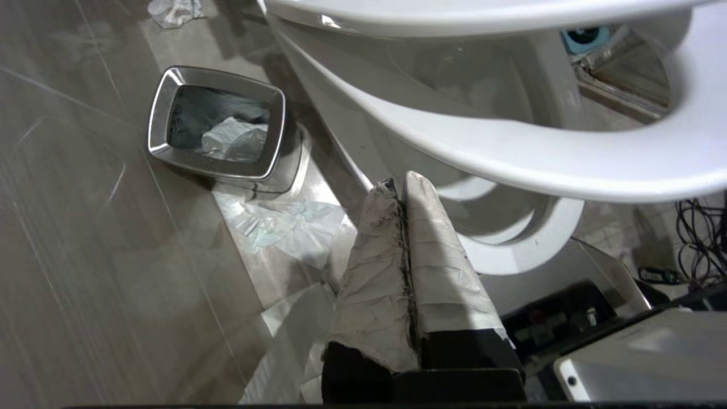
please estimate depth for the steel-rimmed bin at pixel <215, 130>
Estimated at 748 mm.
How far is the surface at <2, 29> from where the picture was taken?
I'd say 443 mm.
How far is the surface at <2, 29> to the steel-rimmed bin at pixel <215, 130>?
About 336 mm, straight-line.
What's the z-distance of the surface at <625, 72> from the camera?
I'd say 930 mm.
Can you see whether the surface at <608, 79> or the surface at <463, 181> is farther from the camera?
The surface at <608, 79> is more distant.
Let me know the depth of the surface at <166, 15>.
That's 874 mm.
What is the distance between the camera and the surface at <277, 84>?
Roughly 908 mm from the viewpoint.
